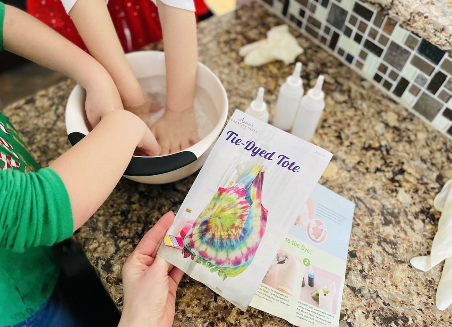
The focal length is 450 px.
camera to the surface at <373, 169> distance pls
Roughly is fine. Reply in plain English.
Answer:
Approximately 0.91 meters.
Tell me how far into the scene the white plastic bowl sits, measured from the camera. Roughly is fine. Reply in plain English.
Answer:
Around 0.72 meters.
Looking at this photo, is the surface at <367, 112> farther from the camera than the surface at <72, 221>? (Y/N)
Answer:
Y
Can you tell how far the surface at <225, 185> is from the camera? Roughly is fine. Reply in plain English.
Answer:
Estimated at 0.76 meters.
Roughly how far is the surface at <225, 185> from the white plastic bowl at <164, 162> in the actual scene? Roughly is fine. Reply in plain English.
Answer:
Straight line: 0.11 meters.
